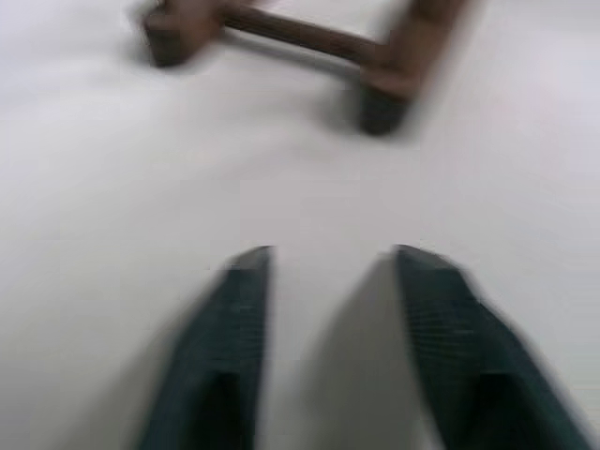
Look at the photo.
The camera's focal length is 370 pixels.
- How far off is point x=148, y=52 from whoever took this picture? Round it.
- It's about 16 cm away.
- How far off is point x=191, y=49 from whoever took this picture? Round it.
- It's about 16 cm away.
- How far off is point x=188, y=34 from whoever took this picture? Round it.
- It's about 15 cm away.
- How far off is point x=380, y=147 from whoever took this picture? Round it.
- It's about 14 cm away.
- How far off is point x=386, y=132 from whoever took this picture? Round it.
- It's about 14 cm away.
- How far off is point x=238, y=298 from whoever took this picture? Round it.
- It's about 8 cm away.
